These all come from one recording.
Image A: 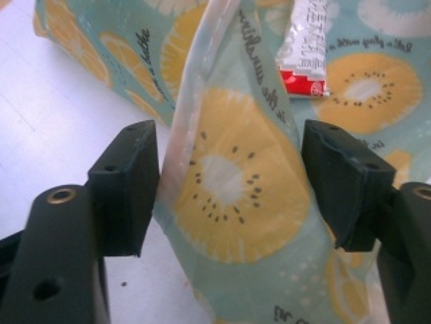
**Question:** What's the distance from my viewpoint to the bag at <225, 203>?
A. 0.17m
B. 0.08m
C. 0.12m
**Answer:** B

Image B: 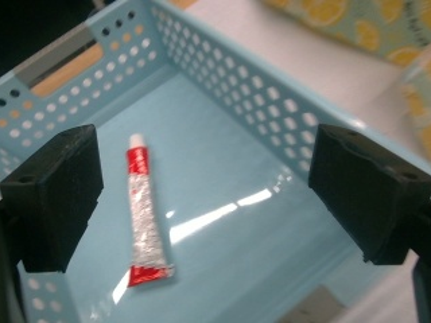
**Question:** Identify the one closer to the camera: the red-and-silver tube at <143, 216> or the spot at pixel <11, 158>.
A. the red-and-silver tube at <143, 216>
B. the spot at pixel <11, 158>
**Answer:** A

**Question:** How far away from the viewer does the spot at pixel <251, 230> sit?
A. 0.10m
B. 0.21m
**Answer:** B

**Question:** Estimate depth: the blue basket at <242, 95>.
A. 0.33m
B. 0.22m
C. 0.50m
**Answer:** B

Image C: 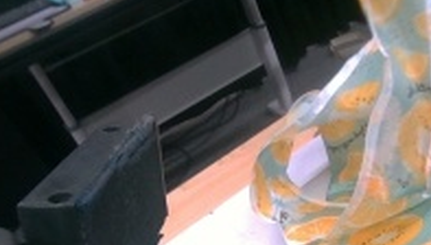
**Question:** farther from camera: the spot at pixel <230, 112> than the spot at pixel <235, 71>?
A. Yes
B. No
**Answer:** A

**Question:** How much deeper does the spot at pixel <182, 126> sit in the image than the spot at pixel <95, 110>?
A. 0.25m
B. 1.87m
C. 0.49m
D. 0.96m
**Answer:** C

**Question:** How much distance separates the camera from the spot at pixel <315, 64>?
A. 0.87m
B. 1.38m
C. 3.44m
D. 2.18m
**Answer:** D

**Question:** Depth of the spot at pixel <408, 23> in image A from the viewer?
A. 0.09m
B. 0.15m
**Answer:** B

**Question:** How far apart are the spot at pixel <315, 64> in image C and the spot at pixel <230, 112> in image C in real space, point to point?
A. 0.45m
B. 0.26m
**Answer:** A

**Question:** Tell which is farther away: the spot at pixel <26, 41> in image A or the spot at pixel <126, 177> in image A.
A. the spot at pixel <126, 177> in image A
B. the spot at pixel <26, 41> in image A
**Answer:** B

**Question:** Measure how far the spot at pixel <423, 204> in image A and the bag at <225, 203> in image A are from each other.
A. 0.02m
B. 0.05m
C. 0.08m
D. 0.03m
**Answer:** B

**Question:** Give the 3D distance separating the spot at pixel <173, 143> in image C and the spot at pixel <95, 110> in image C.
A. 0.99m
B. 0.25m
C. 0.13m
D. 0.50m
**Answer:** D

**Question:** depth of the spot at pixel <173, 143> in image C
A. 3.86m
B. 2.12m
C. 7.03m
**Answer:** B

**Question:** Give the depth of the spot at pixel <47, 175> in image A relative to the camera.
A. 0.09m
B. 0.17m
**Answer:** B

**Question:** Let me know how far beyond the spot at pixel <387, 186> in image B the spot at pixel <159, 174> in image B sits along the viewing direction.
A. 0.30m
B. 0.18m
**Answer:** B

